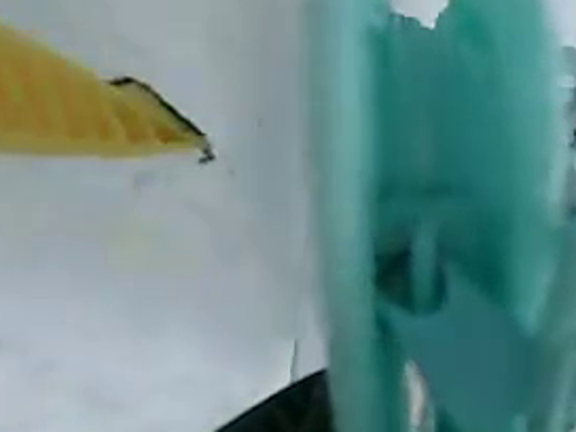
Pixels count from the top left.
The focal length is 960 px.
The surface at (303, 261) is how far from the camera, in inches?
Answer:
13.1 in
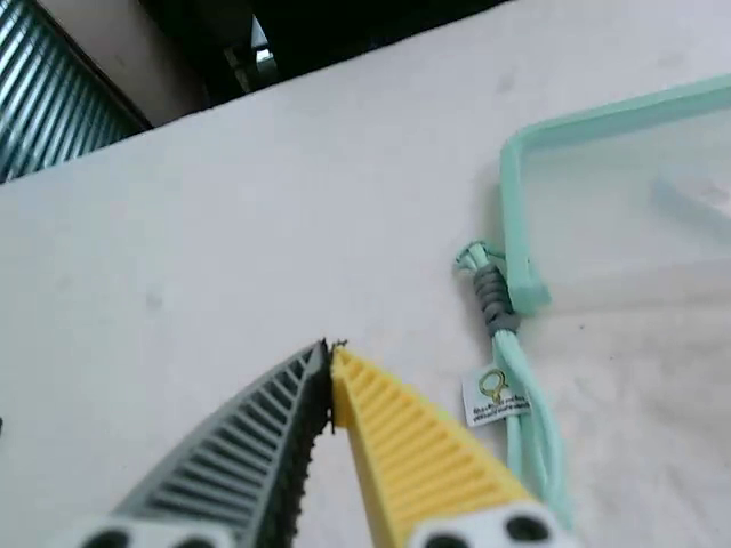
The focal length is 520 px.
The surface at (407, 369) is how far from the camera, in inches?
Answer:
9.5 in
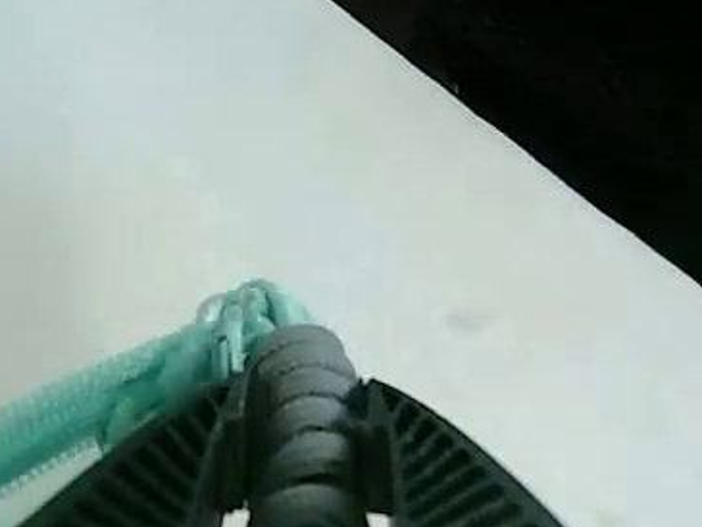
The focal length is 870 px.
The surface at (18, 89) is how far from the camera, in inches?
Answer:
16.0 in
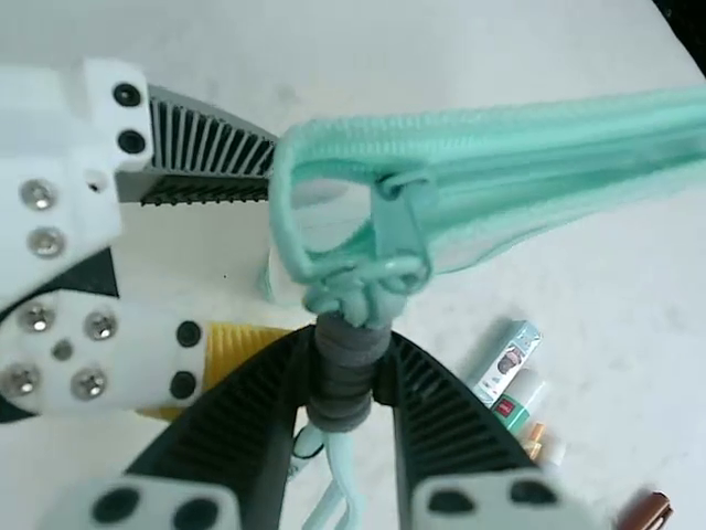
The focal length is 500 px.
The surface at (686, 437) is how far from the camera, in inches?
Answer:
13.6 in
